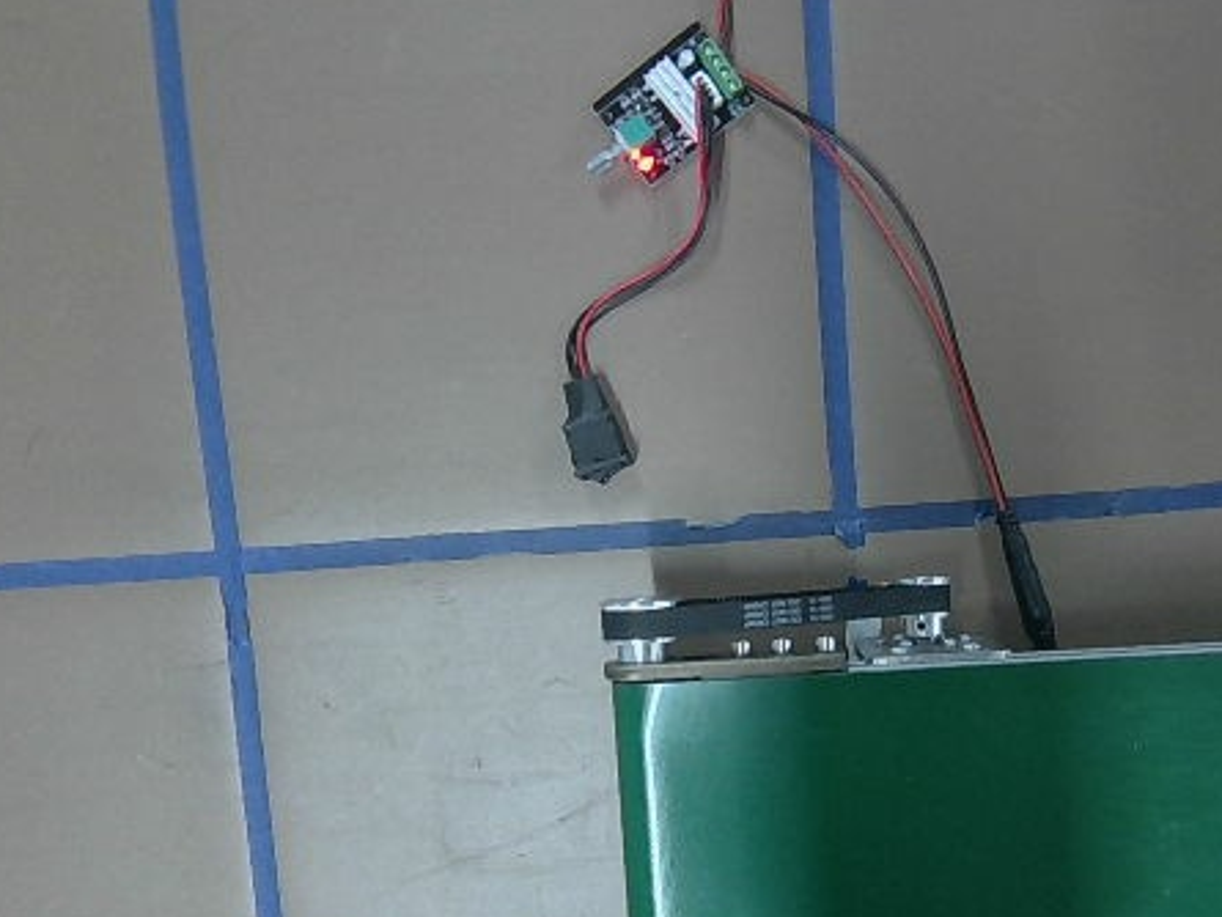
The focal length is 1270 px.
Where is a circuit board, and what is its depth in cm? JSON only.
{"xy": [652, 108], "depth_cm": 46.7}
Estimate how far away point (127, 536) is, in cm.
49.0
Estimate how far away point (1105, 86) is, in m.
0.472
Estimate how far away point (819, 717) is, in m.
0.425
